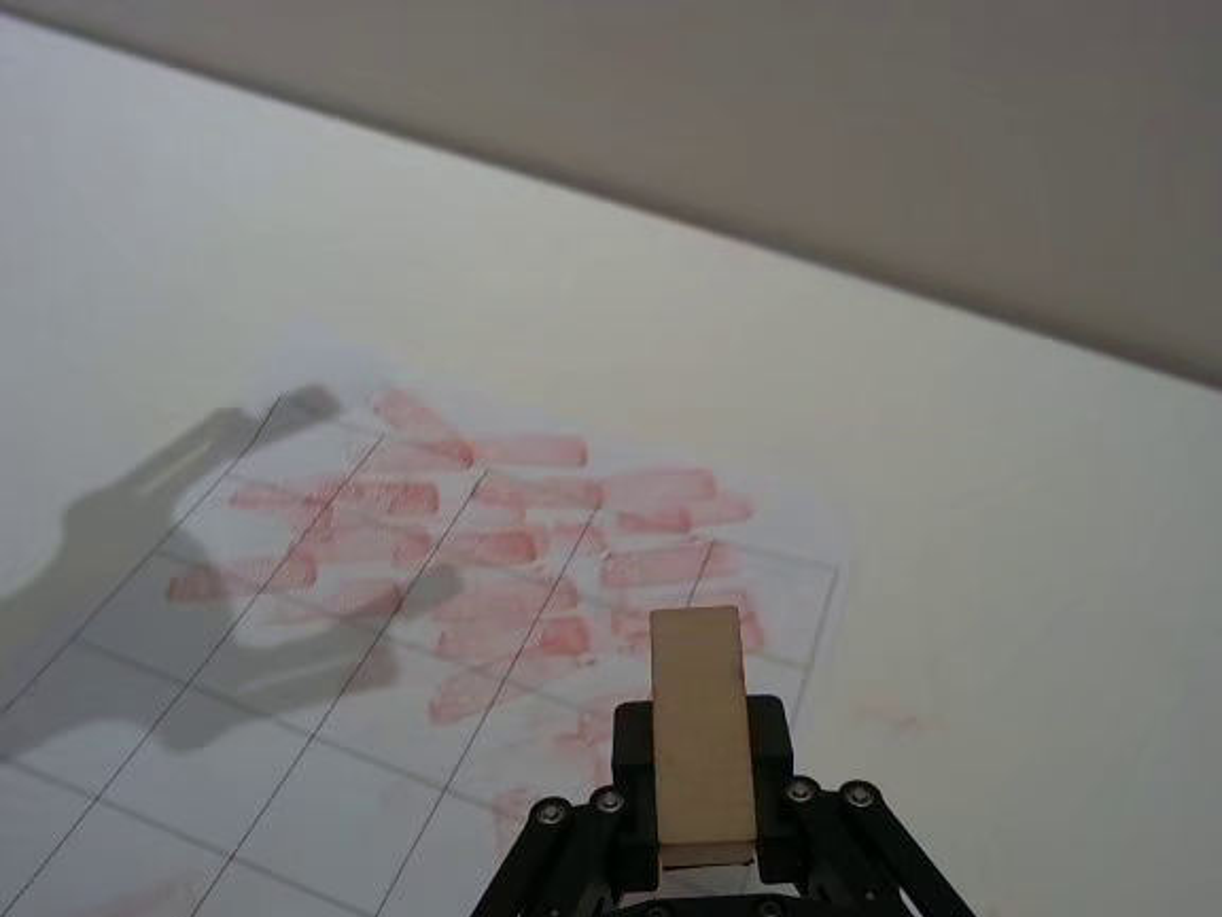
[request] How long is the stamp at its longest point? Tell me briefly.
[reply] The longest side of the stamp is approximately 0.048 m.
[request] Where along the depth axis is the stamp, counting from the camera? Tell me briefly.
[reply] From the lens, the stamp is about 0.155 m away.
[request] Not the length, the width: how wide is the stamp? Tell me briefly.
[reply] The span of the stamp from edge to edge is 0.018 m.
